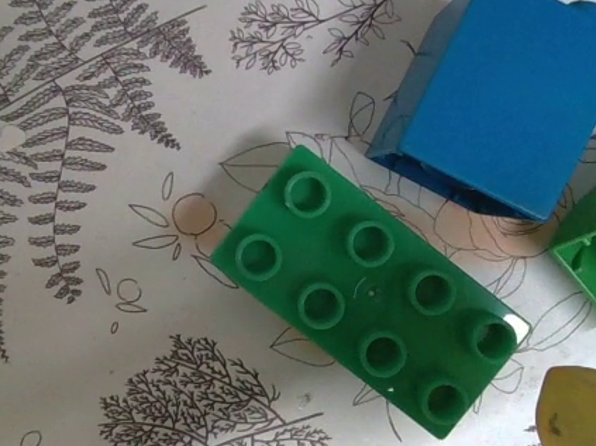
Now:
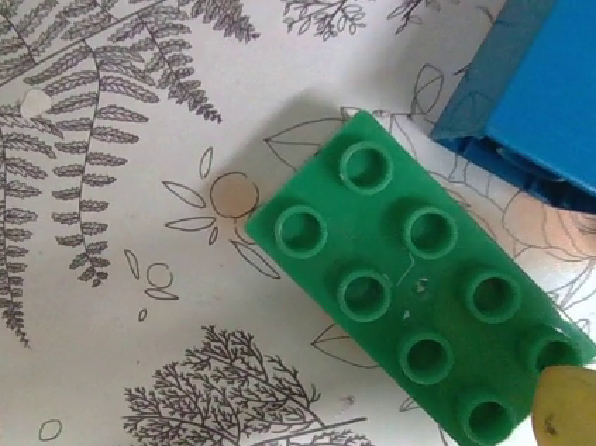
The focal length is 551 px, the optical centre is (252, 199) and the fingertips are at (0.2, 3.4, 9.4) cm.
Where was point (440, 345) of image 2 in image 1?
[393, 341]
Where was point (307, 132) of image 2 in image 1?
[258, 156]
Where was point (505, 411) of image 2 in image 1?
[458, 393]
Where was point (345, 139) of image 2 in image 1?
[287, 171]
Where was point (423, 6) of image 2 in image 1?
[353, 42]
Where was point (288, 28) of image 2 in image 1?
[236, 64]
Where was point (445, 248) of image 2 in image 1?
[385, 255]
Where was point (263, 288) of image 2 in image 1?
[222, 297]
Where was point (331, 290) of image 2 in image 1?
[291, 304]
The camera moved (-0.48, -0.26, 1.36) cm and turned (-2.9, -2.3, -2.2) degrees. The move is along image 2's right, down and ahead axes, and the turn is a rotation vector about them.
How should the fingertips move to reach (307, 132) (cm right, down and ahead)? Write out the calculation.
In image 1: (258, 156)
Lens distortion: small
Without the rotation = (258, 156) rotated by (2.9, 2.3, 2.2) degrees = (282, 128)
Disparity in x = 282 - 307 = -25 px
Pixels from centre = 282 - 252 = 30 px
Depth = (focal length * move right - pixels from centre * move ahead) / disparity = (551 * (-0.48) - 30 * 1.36) / (-25) = (-264.48 - 40.8) / (-25) = -305.28 / (-25) = 12.2 cm
Right of the camera = (x - centre x) * depth / focal length = (307 - 252) * 12.2 / 551 = 1.2 cm
Down from the camera = (y - centre y) * depth / focal length = (132 - 199) * 12.2 / 551 = -1.5 cm
Offset = (right, down, depth) - fingertips = (1.2, -1.5, 12.2) - (0.2, 3.4, 9.4) = (1.0, -4.9, 2.8) cm
Between the fingers? no
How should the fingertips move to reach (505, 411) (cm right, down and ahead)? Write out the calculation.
In image 1: (458, 393)
Lens distortion: small
Without the rotation = (458, 393) rotated by (2.9, 2.3, 2.2) degrees = (473, 373)
Disparity in y = 373 - 411 = -38 px
Pixels from centre = 373 - 199 = 174 px
Depth = (focal length * move down - pixels from centre * move ahead) / disparity = (551 * (-0.26) - 174 * 1.36) / (-38) = (-143.26 - 236.64) / (-38) = -379.9 / (-38) = 10.0 cm
Right of the camera = (x - centre x) * depth / focal length = (505 - 252) * 10.0 / 551 = 4.6 cm
Down from the camera = (y - centre y) * depth / focal length = (411 - 199) * 10.0 / 551 = 3.8 cm
Offset = (right, down, depth) - fingertips = (4.6, 3.8, 10.0) - (0.2, 3.4, 9.4) = (4.4, 0.4, 0.6) cm
Between the fingers? maybe
